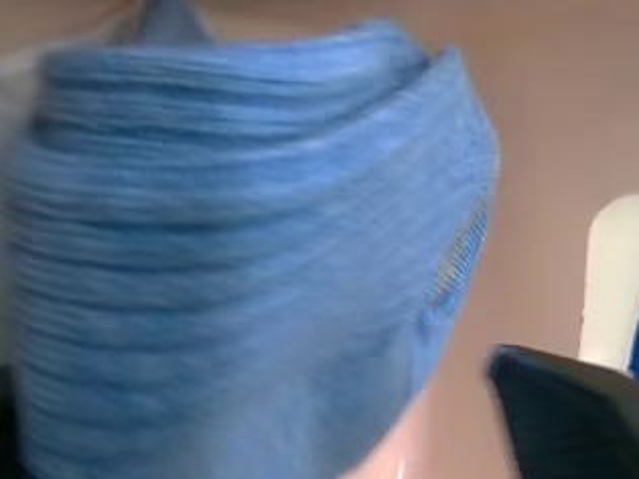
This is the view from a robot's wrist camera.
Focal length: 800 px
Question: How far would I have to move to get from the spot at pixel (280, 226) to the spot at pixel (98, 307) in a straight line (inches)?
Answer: about 0.7 inches

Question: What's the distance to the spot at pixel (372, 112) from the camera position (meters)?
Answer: about 0.083 meters

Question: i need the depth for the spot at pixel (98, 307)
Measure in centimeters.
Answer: about 6.3 centimeters

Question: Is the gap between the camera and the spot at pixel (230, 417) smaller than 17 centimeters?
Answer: yes

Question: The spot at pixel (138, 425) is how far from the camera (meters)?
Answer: about 0.064 meters

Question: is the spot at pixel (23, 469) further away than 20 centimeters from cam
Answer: no

